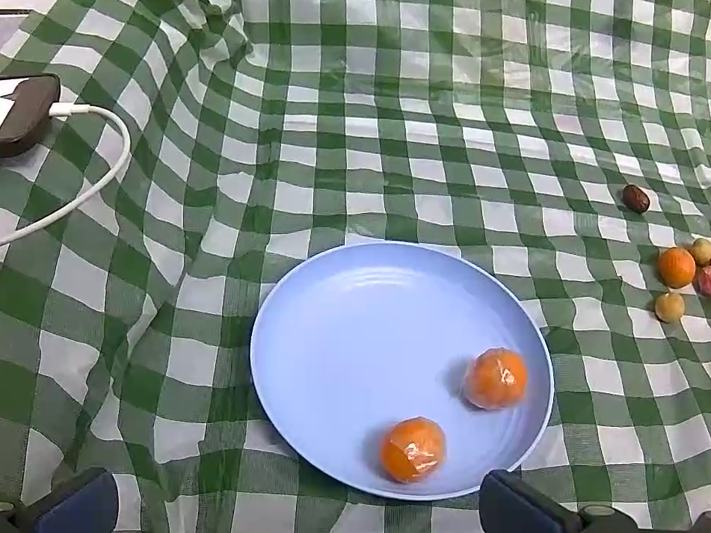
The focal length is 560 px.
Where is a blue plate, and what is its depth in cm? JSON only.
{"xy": [370, 337], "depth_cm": 38.3}
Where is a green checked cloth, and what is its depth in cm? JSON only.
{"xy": [445, 44], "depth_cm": 55.9}
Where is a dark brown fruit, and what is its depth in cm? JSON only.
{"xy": [636, 199], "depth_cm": 48.0}
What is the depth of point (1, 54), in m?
0.31
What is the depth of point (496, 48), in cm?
55.9
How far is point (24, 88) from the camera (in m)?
0.28
